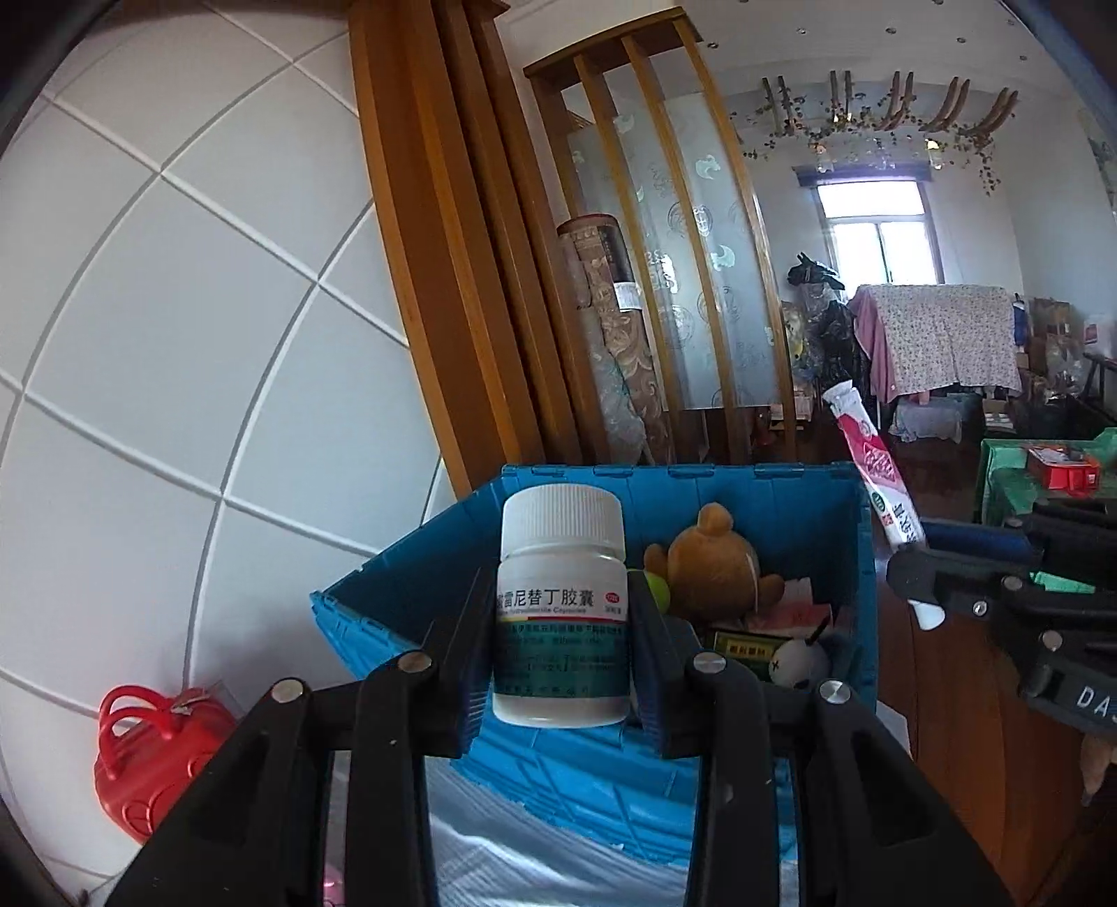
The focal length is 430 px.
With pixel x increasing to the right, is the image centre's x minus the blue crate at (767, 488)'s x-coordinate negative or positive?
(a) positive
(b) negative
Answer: b
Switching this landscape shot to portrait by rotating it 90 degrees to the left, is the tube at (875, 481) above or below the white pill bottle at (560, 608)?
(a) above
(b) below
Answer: a
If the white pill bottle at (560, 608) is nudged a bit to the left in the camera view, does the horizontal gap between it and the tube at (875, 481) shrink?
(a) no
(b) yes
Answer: a
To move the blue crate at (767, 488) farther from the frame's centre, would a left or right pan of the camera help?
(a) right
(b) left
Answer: b
